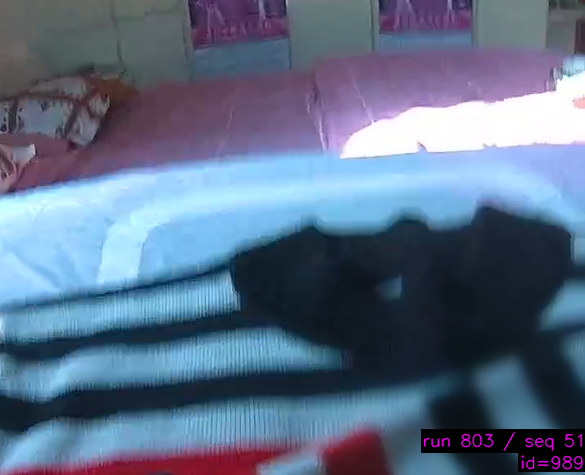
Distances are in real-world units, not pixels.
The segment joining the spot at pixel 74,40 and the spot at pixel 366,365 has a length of 2431 millimetres.
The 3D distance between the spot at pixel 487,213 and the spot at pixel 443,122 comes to 919 millimetres.
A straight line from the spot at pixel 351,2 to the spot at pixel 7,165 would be 1591 millimetres long.
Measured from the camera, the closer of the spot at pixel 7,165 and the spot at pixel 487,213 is the spot at pixel 487,213.
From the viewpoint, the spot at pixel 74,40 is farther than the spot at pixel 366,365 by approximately 2080 millimetres.
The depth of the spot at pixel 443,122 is 1160 millimetres.
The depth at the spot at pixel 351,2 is 2291 millimetres.
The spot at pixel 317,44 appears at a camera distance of 2365 millimetres.
